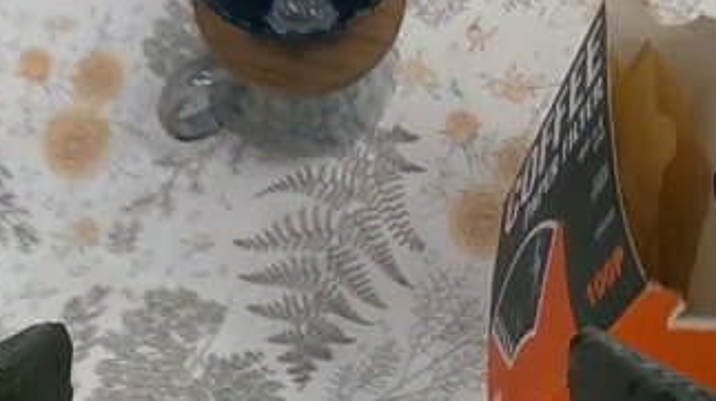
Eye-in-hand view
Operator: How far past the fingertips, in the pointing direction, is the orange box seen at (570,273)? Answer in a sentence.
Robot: The fingertips would draw even with the orange box seen at (570,273) after a forward move of 10.1 cm.
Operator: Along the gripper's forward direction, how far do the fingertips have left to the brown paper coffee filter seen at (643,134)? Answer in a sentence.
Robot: The forward distance from the fingertips along the gripper's pointing direction to the brown paper coffee filter seen at (643,134) is 15.3 cm.
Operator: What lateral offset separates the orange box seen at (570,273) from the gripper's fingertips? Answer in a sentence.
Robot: The lateral shift required before the jaws line up with the orange box seen at (570,273) is 8.6 cm right.
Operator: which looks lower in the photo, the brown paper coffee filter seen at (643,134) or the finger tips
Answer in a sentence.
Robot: The finger tips are lower in the photo.
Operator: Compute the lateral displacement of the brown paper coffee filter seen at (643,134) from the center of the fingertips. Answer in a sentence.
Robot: The lateral offset of the brown paper coffee filter seen at (643,134) from the gripper fingertips is 11.8 cm right.
